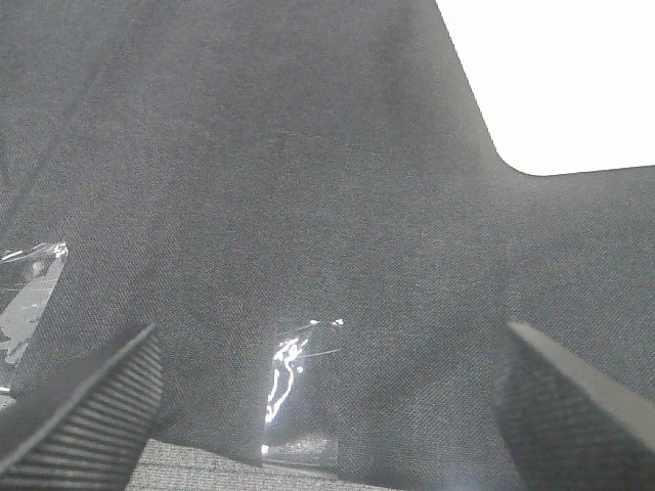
Could you work out the distance between the tape strip seen at <292, 372> and the black cloth seen at <307, 154>?
a. 8.1 cm b. 18.6 cm c. 12.3 cm d. 5.4 cm
b.
Guess how far the tape strip seen at <292, 372> is from the lens.
a. 64.4 cm b. 33.3 cm
b.
Let me know the depth of the black cloth seen at <307, 154>.
a. 21.7 cm b. 43.5 cm
b.
